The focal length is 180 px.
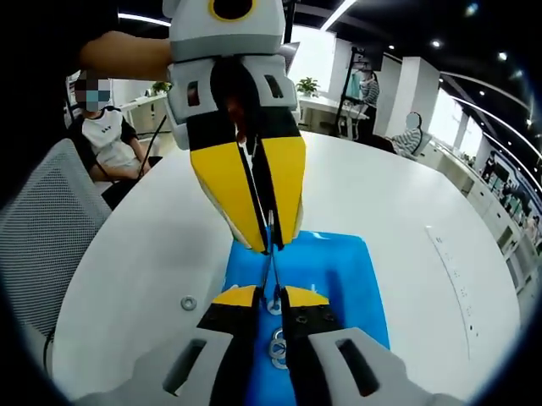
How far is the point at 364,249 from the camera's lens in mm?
147

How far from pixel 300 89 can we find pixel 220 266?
309.9 centimetres

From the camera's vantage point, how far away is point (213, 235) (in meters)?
0.21

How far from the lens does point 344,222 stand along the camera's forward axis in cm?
25.3

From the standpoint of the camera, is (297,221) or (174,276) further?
(174,276)

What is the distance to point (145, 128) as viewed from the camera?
2644 millimetres

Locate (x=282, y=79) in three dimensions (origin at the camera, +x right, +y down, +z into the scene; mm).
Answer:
(6, -81, 93)

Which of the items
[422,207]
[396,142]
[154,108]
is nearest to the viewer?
[422,207]

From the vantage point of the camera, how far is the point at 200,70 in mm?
81

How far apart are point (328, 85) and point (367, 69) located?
2.60 m

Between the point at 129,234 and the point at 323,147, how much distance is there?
509 mm

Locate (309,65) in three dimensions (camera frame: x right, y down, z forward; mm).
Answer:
(819, -3116, 2975)

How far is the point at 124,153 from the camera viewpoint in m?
0.62

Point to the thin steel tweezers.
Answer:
(275,272)

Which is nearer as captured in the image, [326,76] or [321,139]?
[321,139]

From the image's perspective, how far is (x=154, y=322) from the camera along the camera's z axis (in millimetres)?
114

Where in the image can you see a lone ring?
(187, 302)

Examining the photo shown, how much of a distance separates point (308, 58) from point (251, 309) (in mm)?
4408

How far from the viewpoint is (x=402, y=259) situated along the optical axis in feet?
0.67
